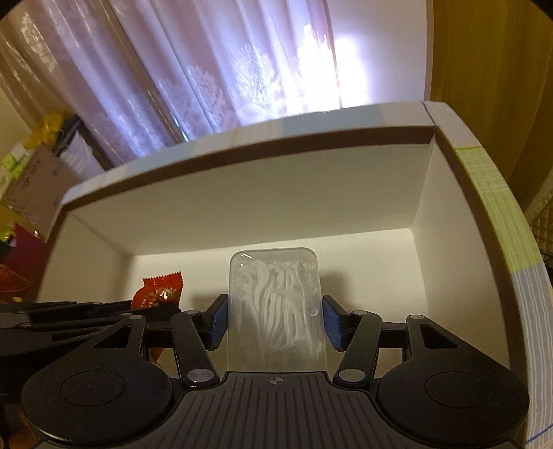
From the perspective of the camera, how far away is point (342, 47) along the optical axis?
87.4 centimetres

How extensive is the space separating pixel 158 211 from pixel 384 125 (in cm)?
20.1

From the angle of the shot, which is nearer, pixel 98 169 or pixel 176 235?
pixel 176 235

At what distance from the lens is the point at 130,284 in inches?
11.08

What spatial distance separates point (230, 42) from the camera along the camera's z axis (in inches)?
35.86

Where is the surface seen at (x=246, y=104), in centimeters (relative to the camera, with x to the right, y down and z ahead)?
(-14.6, -71.3, 121.7)

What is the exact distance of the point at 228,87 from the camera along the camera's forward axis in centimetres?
112.5

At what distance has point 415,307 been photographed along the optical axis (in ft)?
0.658

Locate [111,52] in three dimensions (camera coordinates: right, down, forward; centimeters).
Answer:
(-76.3, -87.6, 77.7)

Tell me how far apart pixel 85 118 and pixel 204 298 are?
4.959 feet

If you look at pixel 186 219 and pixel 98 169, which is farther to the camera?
pixel 98 169

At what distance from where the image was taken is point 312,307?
4.82 inches

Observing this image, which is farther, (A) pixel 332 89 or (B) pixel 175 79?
(A) pixel 332 89

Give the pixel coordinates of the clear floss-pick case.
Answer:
[277, 311]

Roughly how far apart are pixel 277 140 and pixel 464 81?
0.390 metres

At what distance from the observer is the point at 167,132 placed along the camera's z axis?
123.4 cm

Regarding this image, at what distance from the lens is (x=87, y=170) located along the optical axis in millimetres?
1135

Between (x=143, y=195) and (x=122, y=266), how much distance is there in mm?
134
